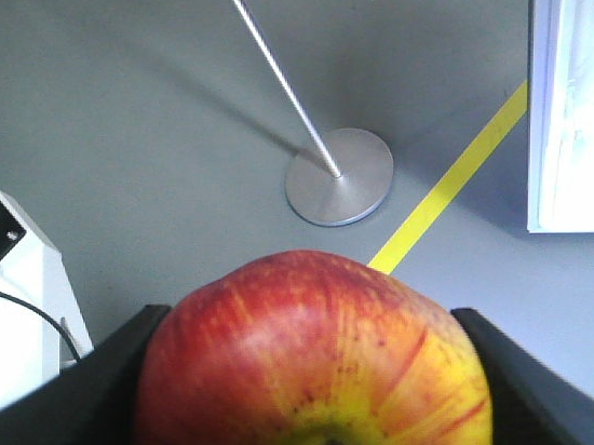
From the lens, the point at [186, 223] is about 1.43 m away.
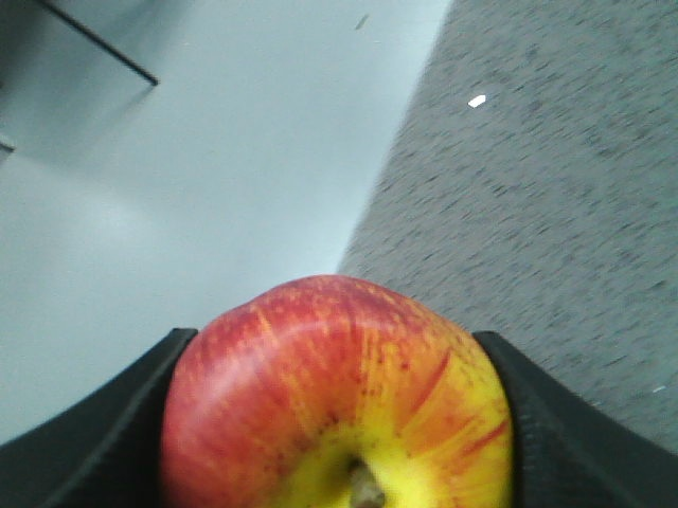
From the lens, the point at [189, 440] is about 0.08 m away.
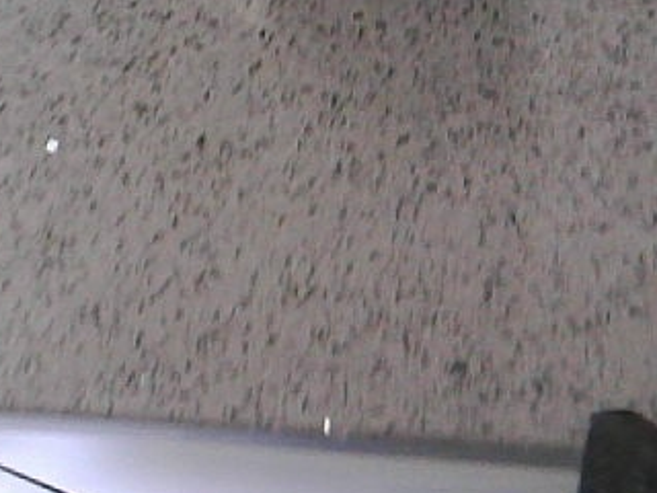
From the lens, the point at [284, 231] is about 0.27 m away.
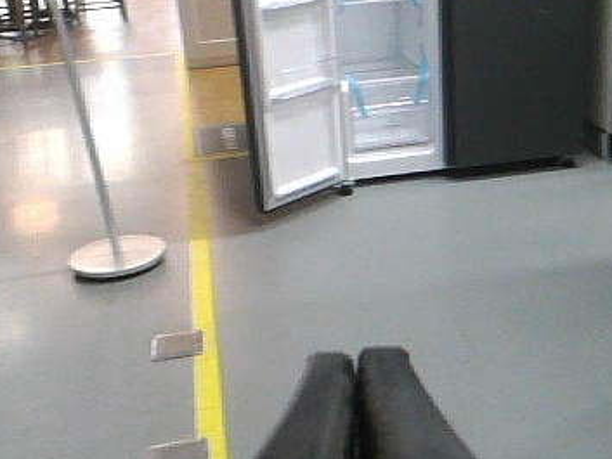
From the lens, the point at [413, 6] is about 2.97 m away.
